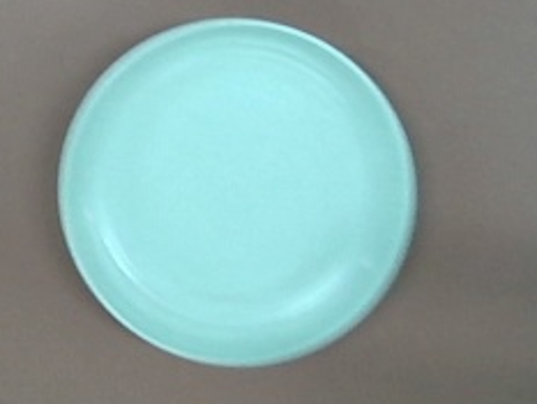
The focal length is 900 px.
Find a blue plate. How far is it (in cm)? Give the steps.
Position in the image: (238, 162)
Edge pixels: (61, 192), (416, 192)
Span in the image = 416 - 61 = 355 px
Actual span ≈ 20.0 cm
Depth = focal length · actual span / span in the image = 900 · 20.0 / 355 = 50.7 cm
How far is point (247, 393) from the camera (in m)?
0.551
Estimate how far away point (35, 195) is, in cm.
54.0
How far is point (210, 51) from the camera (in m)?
0.505
